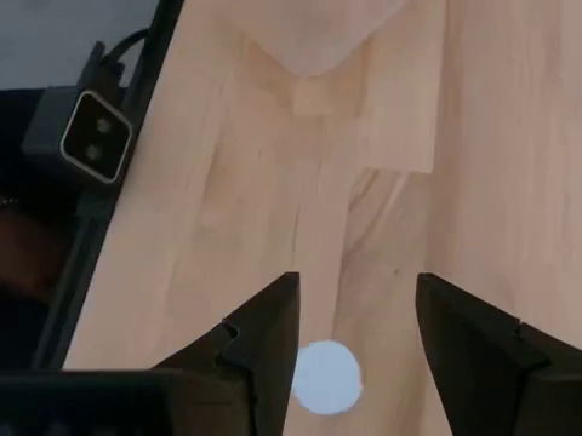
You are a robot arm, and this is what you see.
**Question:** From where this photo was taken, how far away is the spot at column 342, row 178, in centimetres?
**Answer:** Approximately 23.4 cm

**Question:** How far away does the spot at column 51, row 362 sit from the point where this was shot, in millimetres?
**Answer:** Approximately 229 mm

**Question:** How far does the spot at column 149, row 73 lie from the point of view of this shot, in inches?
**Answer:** Approximately 11.2 in

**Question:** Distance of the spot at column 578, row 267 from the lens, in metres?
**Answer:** Approximately 0.191 m

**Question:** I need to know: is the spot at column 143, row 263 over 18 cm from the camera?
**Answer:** Yep

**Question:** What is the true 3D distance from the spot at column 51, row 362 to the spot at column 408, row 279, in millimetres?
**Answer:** Approximately 203 mm

